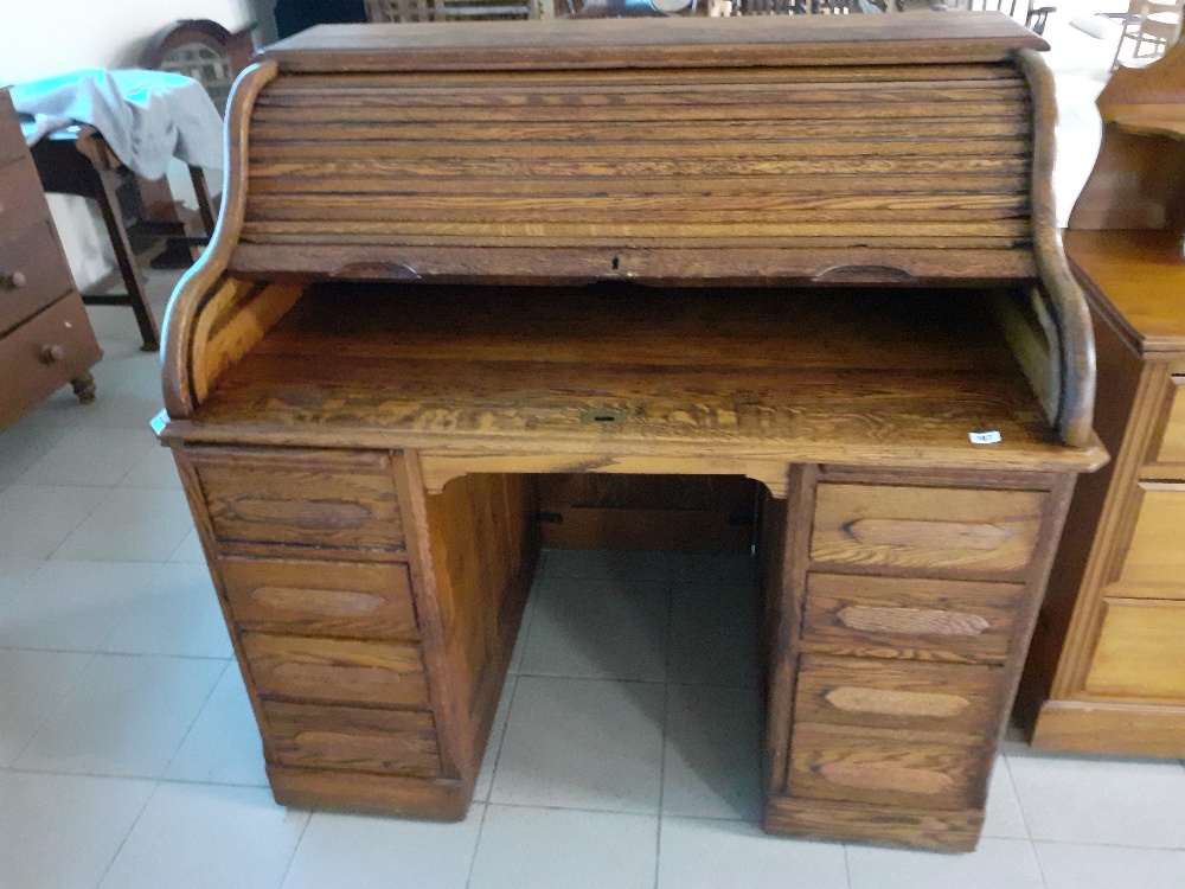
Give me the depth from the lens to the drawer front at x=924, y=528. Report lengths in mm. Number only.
2056

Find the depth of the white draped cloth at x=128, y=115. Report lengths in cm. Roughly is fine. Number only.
392

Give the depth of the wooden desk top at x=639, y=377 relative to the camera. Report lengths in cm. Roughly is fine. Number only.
214

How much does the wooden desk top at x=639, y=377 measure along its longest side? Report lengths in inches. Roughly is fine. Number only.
57

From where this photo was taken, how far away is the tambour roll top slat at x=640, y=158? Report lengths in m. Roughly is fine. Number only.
2.09

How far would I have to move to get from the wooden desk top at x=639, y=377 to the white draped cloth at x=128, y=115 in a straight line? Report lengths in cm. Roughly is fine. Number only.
241

